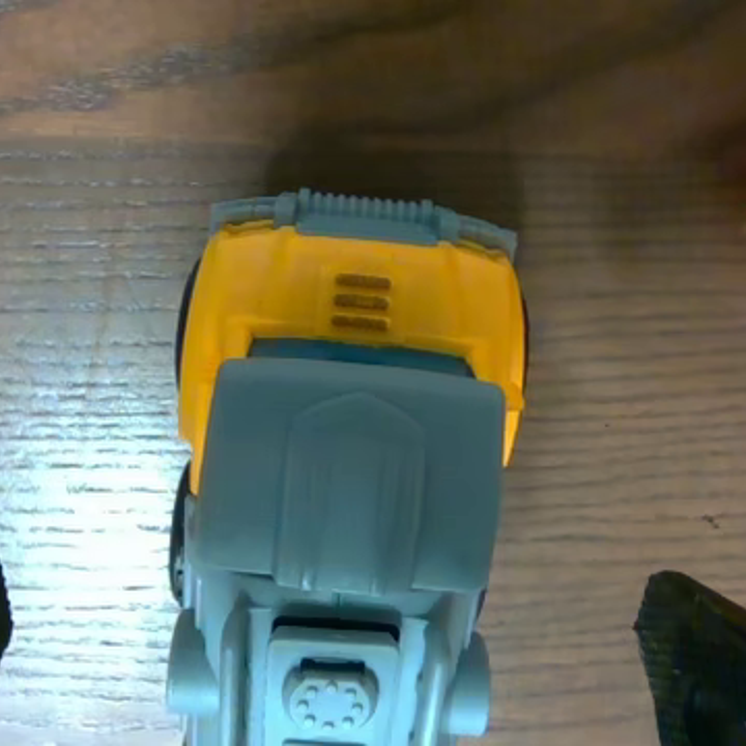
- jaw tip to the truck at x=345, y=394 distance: 0.03 m
